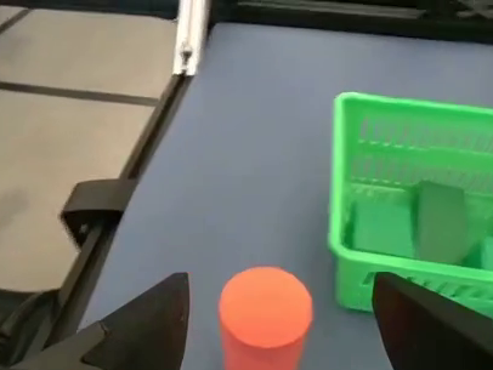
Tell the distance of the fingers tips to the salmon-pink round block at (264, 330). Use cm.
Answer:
1.8 cm
